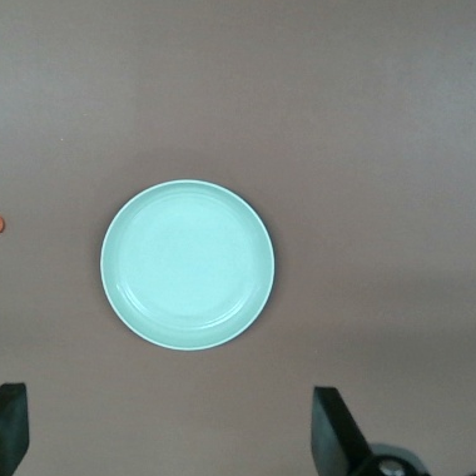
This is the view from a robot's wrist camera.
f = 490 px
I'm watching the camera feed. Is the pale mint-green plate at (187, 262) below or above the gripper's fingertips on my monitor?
above
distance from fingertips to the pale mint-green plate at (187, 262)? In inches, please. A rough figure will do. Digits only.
16
